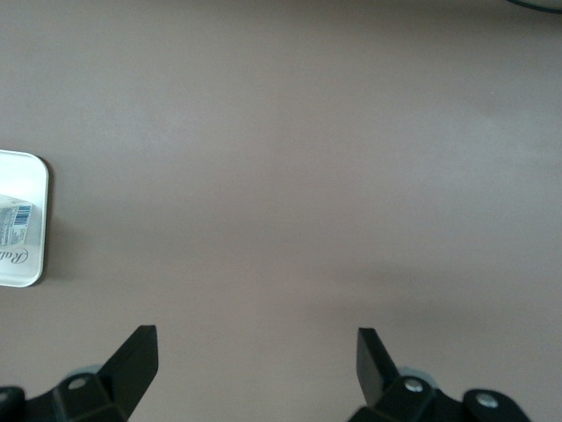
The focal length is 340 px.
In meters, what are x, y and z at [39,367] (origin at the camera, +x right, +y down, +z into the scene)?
(-0.421, 0.268, 0.581)

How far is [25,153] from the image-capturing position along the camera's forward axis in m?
0.541

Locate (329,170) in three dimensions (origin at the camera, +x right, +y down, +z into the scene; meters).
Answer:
(0.077, -0.070, 0.564)

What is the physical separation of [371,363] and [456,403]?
29 millimetres

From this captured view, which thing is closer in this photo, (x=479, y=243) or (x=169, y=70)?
(x=169, y=70)

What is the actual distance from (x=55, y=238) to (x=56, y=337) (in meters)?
0.171

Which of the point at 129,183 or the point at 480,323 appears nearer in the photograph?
the point at 129,183

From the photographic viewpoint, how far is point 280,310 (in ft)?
1.914

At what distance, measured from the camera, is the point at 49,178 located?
0.551 m

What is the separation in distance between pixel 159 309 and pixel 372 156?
44.3 centimetres

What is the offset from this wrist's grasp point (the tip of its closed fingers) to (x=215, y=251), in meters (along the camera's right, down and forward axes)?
(-0.103, 0.006, 0.407)

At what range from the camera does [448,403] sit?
103 millimetres

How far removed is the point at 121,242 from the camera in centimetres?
56.5

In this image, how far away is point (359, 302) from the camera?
1.921ft

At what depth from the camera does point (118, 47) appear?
535 mm

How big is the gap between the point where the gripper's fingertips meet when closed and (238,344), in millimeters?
460

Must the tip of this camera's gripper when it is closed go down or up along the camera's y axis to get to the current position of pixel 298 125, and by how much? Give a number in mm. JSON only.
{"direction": "up", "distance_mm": 202}

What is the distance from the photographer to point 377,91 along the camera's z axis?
1.818ft

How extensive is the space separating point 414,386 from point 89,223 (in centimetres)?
58.5

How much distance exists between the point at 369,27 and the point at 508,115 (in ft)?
0.906

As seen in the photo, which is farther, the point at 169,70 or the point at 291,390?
the point at 291,390

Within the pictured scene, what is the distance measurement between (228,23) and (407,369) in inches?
25.99

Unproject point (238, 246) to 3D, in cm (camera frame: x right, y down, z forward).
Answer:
(-7.5, 5.7, 57.1)

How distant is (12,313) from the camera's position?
0.570 m

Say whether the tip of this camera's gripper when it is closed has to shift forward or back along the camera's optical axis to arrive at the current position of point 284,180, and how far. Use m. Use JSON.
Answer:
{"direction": "forward", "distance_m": 0.399}
